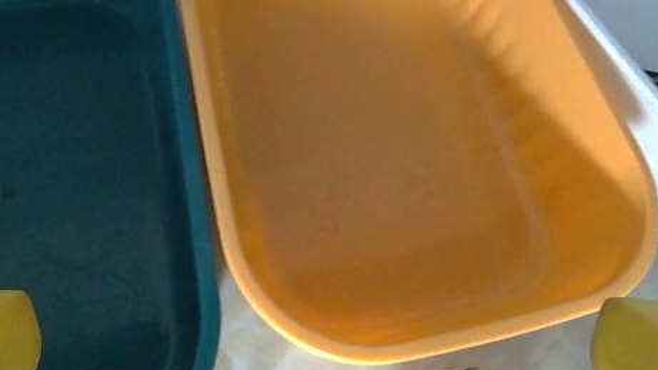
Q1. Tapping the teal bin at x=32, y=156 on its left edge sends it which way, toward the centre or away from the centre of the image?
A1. Toward the centre

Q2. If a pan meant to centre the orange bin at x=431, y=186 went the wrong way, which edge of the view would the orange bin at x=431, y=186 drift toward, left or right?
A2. Right

